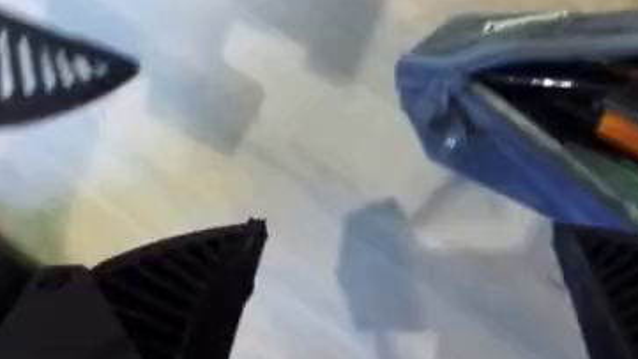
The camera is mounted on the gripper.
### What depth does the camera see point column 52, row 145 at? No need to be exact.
16in

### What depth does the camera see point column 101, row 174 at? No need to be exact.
16in

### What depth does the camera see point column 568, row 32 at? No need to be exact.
9in

